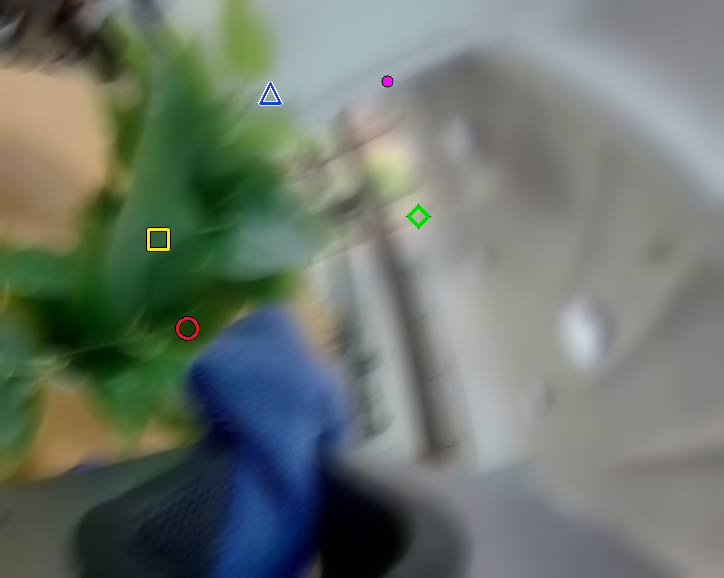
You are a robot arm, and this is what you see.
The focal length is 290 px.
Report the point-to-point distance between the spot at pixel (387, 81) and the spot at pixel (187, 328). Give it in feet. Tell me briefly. Around 6.4 ft.
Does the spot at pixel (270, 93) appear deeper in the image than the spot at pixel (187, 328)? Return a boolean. true
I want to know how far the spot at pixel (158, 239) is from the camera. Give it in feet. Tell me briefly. 0.4 ft.
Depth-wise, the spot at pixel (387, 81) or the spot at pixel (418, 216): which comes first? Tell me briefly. The spot at pixel (387, 81), I think.
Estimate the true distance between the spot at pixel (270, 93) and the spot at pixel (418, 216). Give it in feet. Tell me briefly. Around 19.7 ft, point to point.
